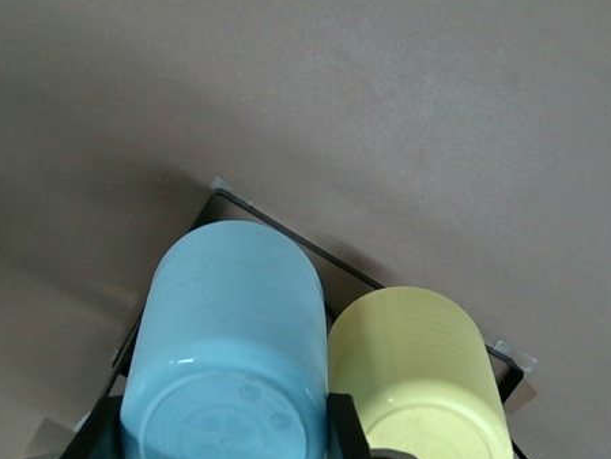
What's the distance from my viewpoint to the blue cup located at (225, 394)? Round it. Reply in plain English.
Depth: 13 cm.
Tell me which of the point at (338, 164) and the point at (403, 382) is more distant from the lens. Reply in plain English.
I'd go with the point at (338, 164).
From the camera's point of view, is the point at (564, 3) more than 10 cm away? Yes or no?
Yes.
what depth is the point at (38, 319) at
Round it. Reply in plain English.
Depth: 32 cm.
Which is farther from the spot the photo was taken from, the point at (579, 277) or the point at (317, 335)? Reply in plain English.
The point at (579, 277) is deeper.
Tell me the distance from the viewpoint to the point at (327, 311). Round it. Reply in plain English.
It's roughly 34 cm from the lens.
Checking: how far is the point at (338, 164) from the blue cup located at (225, 394)? Round it. Reply in plain English.
Looks like 20 cm.
